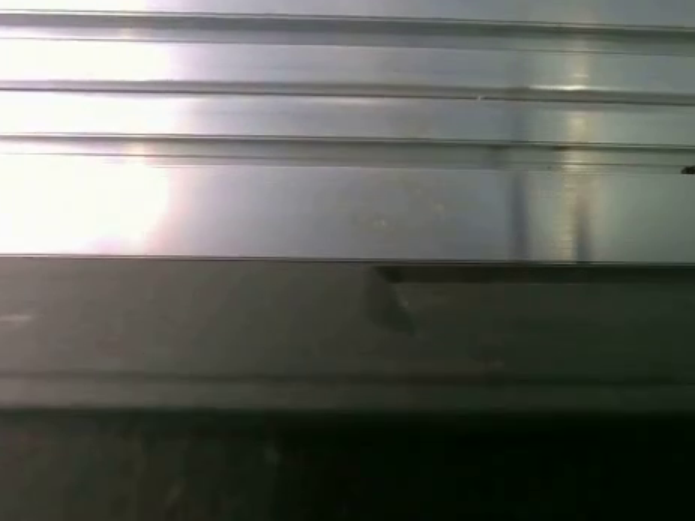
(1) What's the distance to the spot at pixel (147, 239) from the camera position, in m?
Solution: 0.258 m, roughly.
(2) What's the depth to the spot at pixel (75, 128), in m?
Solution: About 0.205 m from the camera.
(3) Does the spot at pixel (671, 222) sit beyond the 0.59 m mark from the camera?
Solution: no
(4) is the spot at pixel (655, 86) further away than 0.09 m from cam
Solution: yes
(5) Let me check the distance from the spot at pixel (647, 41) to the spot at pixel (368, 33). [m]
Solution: I get 0.096 m.
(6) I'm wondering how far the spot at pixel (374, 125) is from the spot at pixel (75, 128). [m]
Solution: Just about 0.102 m.
